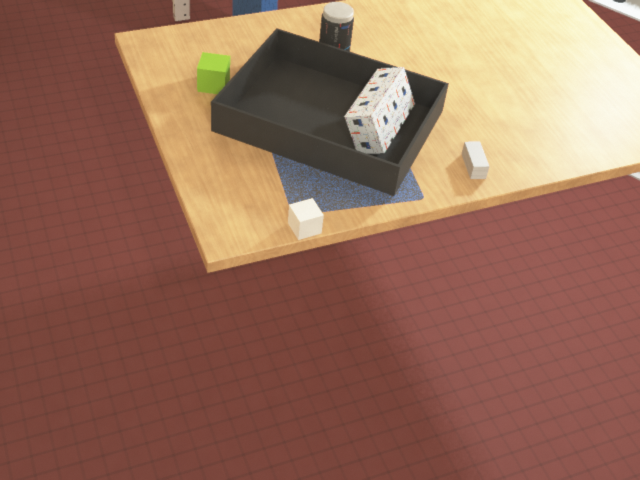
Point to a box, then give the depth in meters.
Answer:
(380, 110), 1.751 meters

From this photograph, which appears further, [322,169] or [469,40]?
[469,40]

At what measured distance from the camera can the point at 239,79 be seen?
1846 mm

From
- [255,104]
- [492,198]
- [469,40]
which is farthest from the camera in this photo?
[469,40]

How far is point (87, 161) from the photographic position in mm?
3000

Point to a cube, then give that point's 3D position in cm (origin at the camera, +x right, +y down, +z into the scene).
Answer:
(305, 219), at (-2.6, -3.7, 159.8)

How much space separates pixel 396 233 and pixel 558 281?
1.734 feet

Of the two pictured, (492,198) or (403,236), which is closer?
(492,198)

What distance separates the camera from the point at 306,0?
3801 millimetres

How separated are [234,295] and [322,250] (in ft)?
1.09

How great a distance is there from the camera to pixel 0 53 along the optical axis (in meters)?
3.37

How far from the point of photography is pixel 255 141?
1784 mm

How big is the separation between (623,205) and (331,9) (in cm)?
157.3

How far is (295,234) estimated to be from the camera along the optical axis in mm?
1633

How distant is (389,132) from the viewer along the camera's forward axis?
178.7 cm

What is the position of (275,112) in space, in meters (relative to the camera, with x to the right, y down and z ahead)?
(-0.093, -0.267, 1.870)

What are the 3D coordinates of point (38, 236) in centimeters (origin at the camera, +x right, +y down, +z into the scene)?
(-86.6, -1.1, 274.9)

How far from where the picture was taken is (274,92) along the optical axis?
191.7cm

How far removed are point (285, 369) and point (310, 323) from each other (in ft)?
0.59
